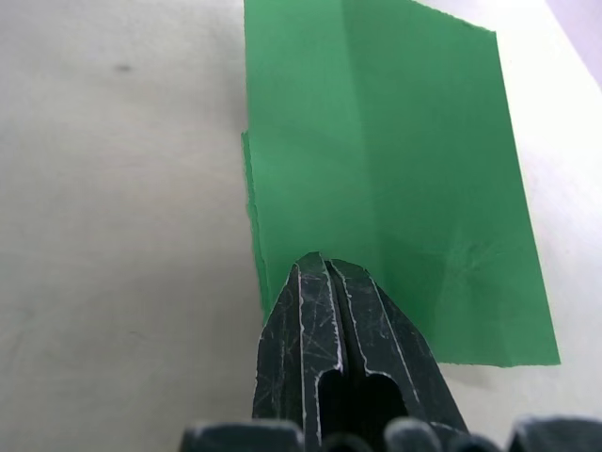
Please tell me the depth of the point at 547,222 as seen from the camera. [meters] Maybe 0.144 meters.
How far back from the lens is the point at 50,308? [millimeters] Roughly 74 millimeters from the viewpoint.
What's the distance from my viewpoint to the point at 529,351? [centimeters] Approximately 11.2 centimeters.
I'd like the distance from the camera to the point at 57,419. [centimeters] About 6.7 centimeters.
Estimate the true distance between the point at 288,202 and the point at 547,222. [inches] Somewhere around 4.3 inches.
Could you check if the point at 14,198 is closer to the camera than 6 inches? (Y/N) Y
